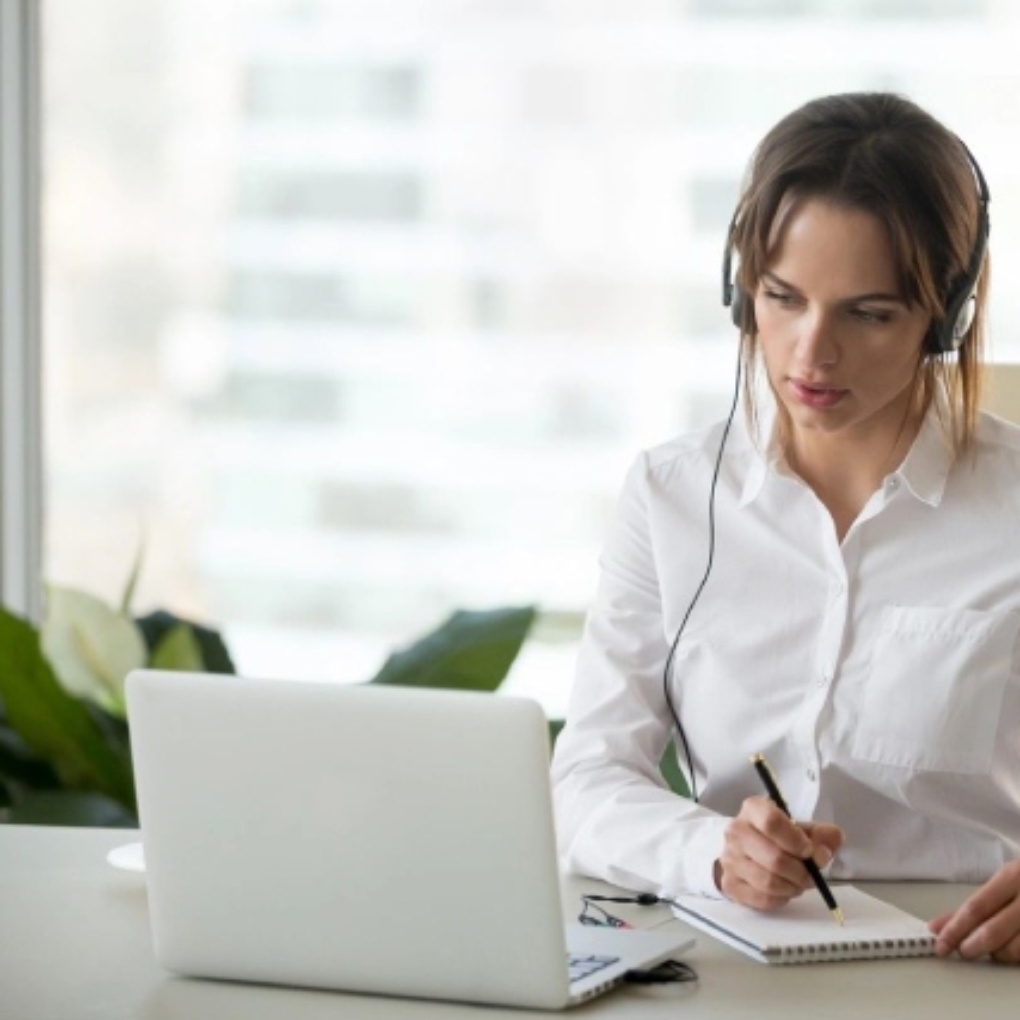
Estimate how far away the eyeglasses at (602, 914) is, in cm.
400.1
